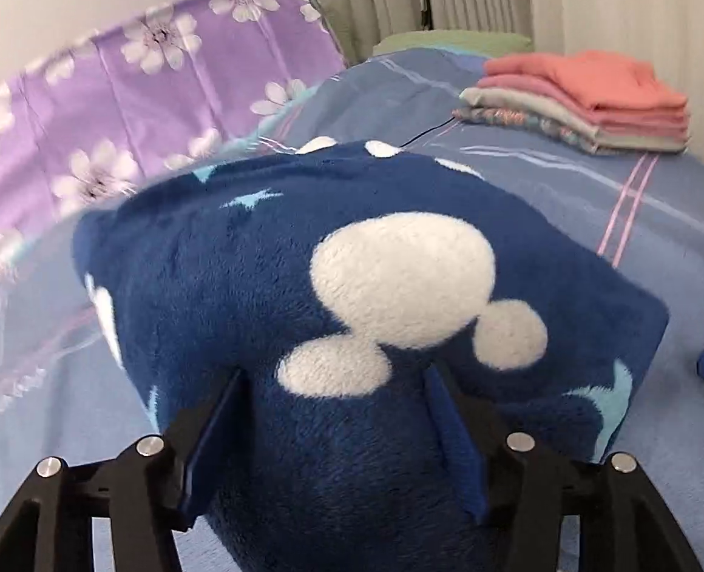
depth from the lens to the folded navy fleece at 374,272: 12.0cm
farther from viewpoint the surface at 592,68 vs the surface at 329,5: the surface at 329,5
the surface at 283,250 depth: 12.7cm
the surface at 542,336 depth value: 11.7cm
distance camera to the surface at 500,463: 6.9cm
